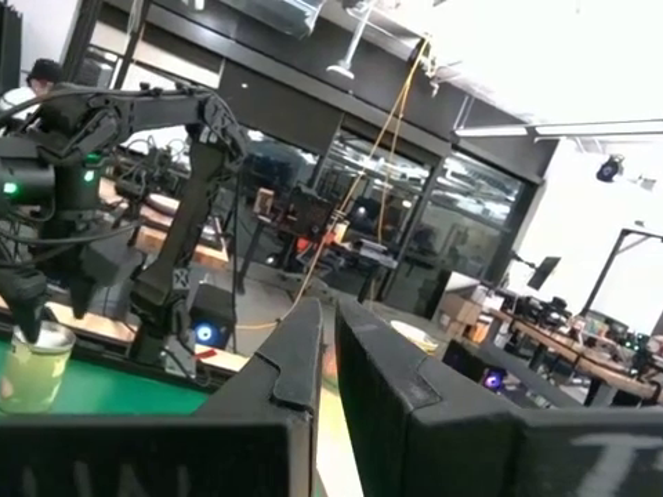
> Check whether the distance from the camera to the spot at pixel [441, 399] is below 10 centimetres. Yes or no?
yes
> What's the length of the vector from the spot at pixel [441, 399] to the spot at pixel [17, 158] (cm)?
Close to 46.6 centimetres.
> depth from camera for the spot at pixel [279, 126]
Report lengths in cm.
About 455.4 centimetres.
